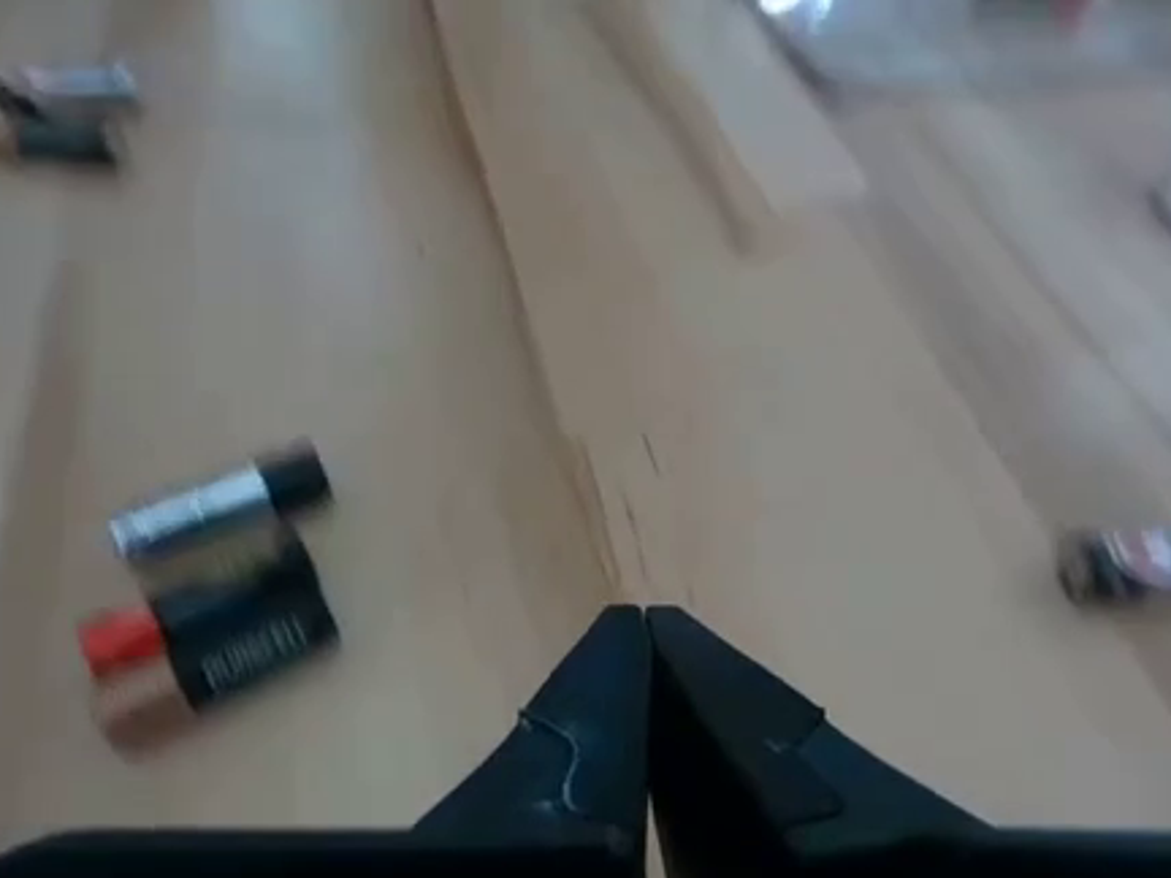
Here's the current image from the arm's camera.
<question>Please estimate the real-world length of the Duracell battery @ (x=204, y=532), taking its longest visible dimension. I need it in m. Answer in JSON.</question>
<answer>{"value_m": 0.048}</answer>
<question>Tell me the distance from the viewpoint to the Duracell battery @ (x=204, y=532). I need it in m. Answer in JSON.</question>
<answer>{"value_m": 0.201}</answer>
